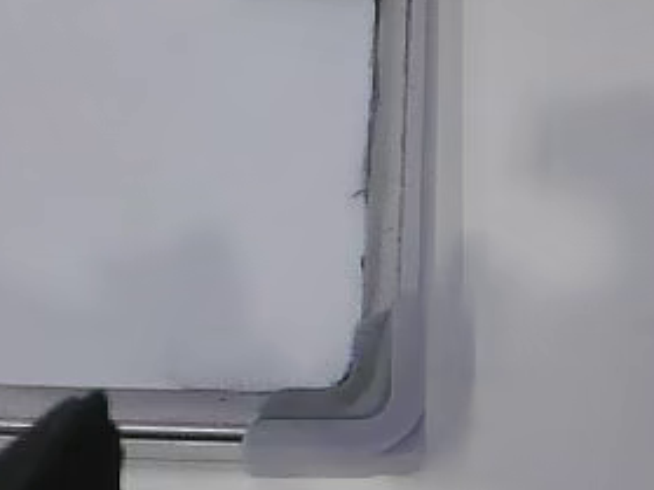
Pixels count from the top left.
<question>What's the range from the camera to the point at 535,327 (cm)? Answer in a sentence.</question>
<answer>I'd estimate 33.5cm.</answer>
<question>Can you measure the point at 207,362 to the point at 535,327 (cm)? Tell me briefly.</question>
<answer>Roughly 9.5cm in a straight line.</answer>
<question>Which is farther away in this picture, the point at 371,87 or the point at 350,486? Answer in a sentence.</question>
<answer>The point at 371,87 is deeper.</answer>
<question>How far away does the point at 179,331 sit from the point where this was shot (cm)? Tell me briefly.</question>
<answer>Roughly 33.4cm.</answer>
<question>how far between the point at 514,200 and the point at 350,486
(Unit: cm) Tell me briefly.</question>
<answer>Looks like 10.6cm.</answer>
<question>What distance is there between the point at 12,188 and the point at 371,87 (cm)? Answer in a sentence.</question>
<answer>I'd say 11.7cm.</answer>
